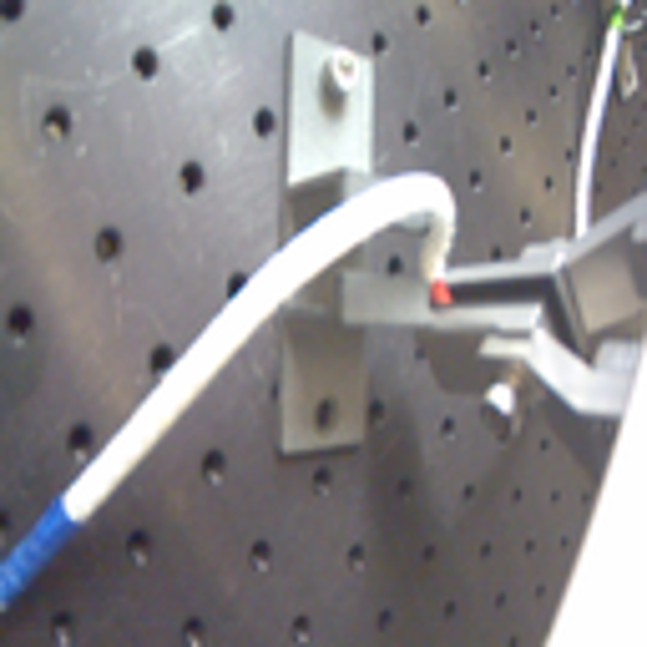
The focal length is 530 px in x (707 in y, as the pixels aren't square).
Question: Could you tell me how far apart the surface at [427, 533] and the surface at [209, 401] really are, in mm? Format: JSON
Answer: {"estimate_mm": 91}

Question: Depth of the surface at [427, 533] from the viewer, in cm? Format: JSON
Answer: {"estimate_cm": 18.1}

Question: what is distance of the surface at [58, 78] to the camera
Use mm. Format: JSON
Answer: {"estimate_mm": 106}

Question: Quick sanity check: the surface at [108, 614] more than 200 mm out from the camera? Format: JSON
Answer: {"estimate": false}

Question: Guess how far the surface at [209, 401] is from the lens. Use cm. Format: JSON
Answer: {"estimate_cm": 13.2}

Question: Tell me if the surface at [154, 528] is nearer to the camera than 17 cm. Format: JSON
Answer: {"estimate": true}

